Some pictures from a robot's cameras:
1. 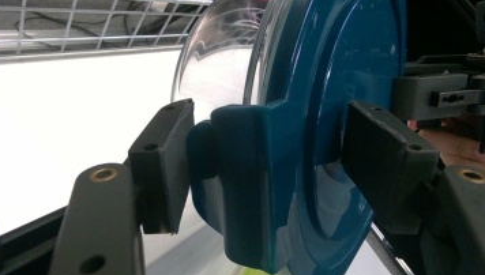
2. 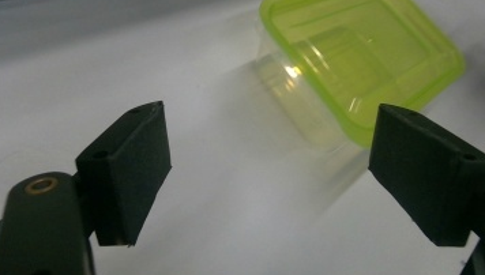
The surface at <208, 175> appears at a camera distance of 17.1 cm.
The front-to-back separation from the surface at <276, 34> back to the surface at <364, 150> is 4.6 cm.
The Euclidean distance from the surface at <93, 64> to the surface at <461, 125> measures 30.8 cm.
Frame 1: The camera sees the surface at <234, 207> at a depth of 9.1 cm.
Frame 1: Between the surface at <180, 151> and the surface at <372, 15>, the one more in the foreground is the surface at <180, 151>.
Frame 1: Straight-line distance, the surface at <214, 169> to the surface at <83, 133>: 34.3 cm.
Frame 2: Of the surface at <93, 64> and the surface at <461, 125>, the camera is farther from the surface at <461, 125>.
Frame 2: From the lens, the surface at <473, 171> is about 7.1 cm away.
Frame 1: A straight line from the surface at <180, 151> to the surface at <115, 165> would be 2.0 cm long.
